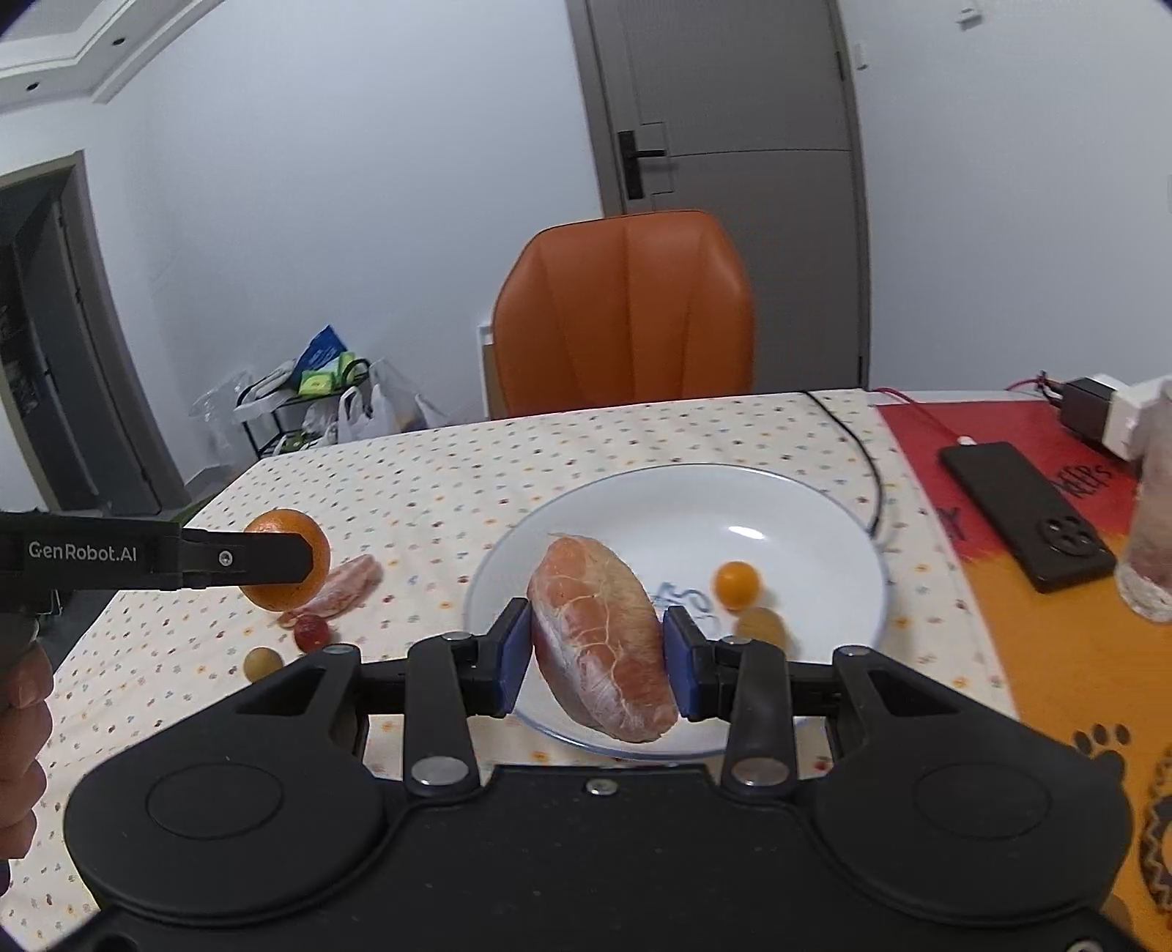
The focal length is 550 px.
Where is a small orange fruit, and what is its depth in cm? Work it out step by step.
Pixel: (734, 583)
Endpoints: (715, 595), (758, 574)
Size in the image = √((758 − 715)² + (595 − 574)²) = 48 px
Real size ≈ 2.4 cm
Depth = focal length × real size ÷ size in the image = 550 × 2.4 ÷ 48 = 27.5 cm
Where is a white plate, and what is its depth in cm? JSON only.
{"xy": [681, 520], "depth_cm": 33.4}
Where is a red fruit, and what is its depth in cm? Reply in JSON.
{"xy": [311, 633], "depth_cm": 29.6}
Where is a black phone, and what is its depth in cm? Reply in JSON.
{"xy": [1055, 547], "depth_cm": 25.0}
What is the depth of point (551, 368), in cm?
100.8
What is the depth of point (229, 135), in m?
1.528
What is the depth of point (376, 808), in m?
0.047
